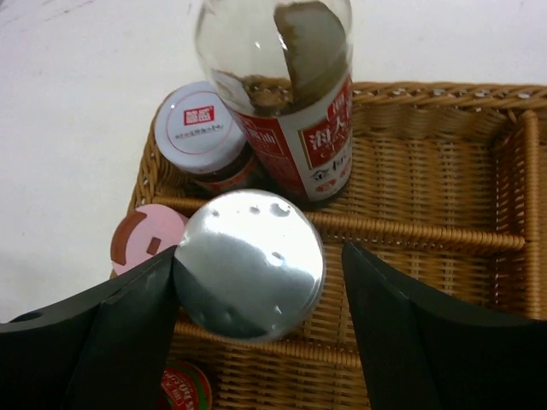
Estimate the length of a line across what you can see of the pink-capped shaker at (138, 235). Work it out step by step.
Actual span ≈ 4.5 cm
Opposite edges: (110, 251), (180, 213)
Apparent span = √((180 − 110)² + (251 − 213)²) = 80 px
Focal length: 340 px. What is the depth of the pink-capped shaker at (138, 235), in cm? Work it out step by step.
Distance from the camera = focal length × actual span / apparent span = 340 × 4.5 / 80 = 19.1 cm
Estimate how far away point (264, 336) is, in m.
0.120
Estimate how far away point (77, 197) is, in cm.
34.3
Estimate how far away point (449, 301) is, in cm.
8.2
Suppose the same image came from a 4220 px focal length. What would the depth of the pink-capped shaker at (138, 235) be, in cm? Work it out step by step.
Distance from the camera = focal length × actual span / apparent span = 4220 × 4.5 / 80 = 237.4 cm
